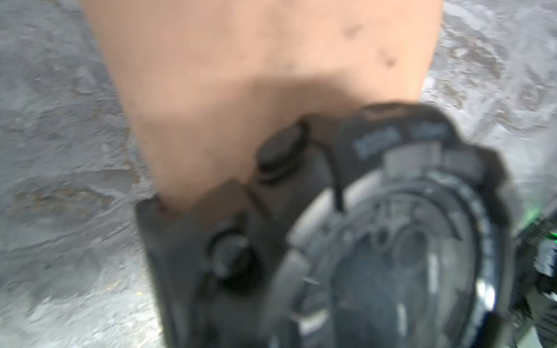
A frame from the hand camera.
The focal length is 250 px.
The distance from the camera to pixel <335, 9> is 5.4 centimeters.
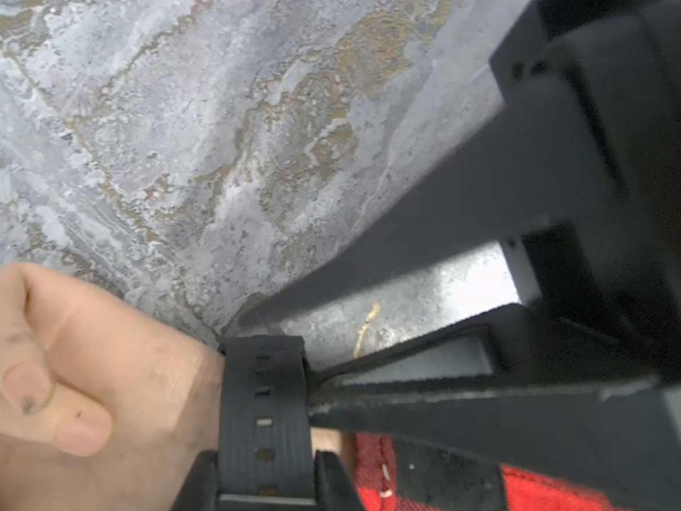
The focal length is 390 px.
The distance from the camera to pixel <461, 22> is 17.9 centimeters.
